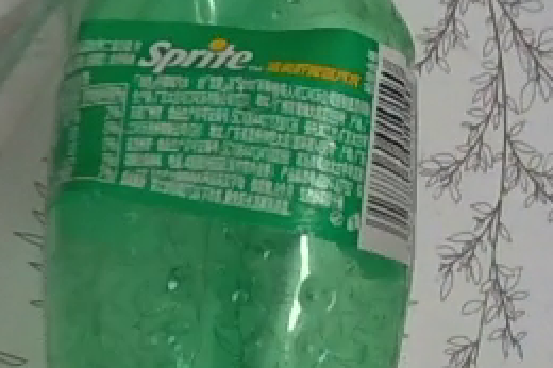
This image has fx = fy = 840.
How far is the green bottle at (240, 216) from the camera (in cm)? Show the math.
Physical size ≈ 5.5 cm
Edge pixels: (50, 212), (411, 221)
Apparent size = √((411 - 50)² + (221 - 212)²) = 361 px
Depth = focal length × physical size / apparent size = 840 × 5.5 / 361 = 12.8 cm
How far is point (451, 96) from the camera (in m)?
0.18
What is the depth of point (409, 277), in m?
0.13
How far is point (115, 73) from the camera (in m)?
0.12
